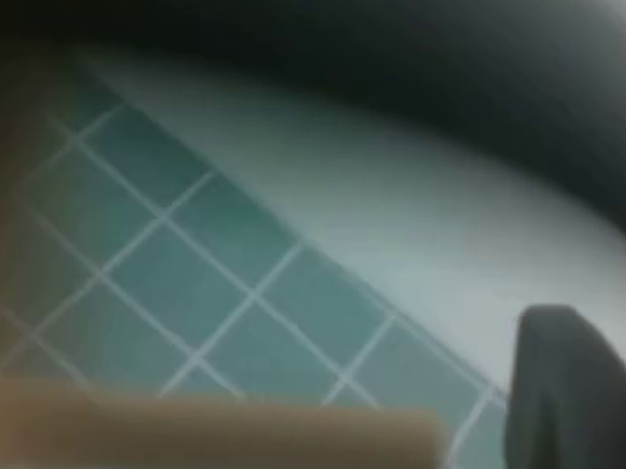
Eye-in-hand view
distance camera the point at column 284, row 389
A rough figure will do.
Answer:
0.48 m, roughly.
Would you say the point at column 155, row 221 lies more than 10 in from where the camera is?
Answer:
Yes.
